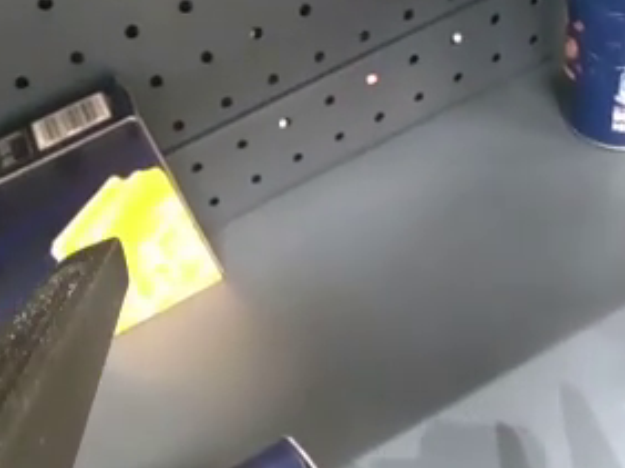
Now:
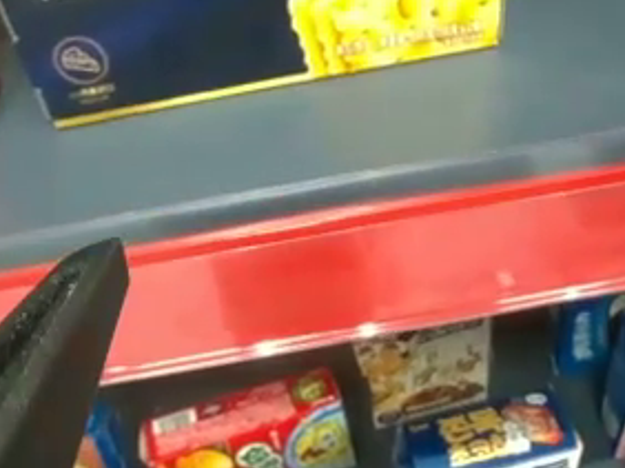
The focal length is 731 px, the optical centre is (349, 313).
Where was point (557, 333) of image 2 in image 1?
out of view
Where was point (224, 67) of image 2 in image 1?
out of view
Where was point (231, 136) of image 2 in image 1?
out of view
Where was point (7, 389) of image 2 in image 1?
on the gripper
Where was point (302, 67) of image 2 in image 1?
out of view
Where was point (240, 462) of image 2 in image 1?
out of view
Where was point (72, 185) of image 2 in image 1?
out of view
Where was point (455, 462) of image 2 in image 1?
out of view
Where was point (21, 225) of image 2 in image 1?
out of view
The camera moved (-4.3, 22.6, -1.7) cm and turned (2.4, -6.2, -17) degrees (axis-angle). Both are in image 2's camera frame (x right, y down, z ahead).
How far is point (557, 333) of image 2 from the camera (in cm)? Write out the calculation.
Match in image 1: out of view, so can't triangulate
Depth ≈ 59.8 cm
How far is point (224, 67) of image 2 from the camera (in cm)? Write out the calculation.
Match in image 1: out of view, so can't triangulate
Depth ≈ 24.7 cm
